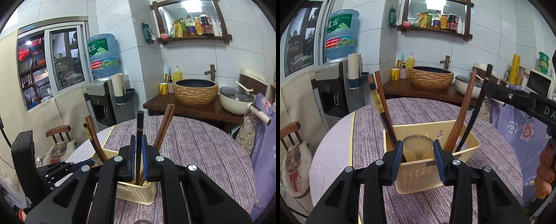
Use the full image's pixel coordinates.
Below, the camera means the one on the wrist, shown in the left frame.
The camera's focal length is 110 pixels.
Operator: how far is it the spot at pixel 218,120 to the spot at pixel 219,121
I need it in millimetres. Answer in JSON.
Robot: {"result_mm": 43}
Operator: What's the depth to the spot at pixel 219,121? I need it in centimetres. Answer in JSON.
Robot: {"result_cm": 55.4}
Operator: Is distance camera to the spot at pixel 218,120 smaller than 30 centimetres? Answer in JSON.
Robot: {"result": false}
